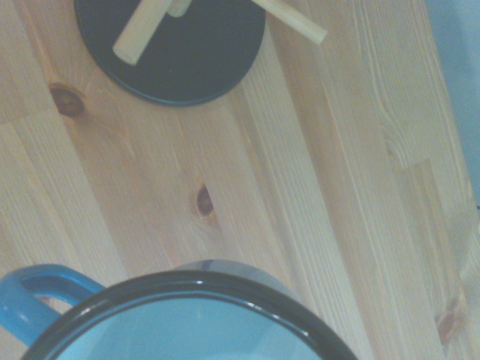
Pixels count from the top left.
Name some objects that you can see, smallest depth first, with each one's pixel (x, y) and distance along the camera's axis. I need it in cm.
1. wooden stick: [289, 16]; 27.2 cm
2. black round plate: [196, 57]; 38.7 cm

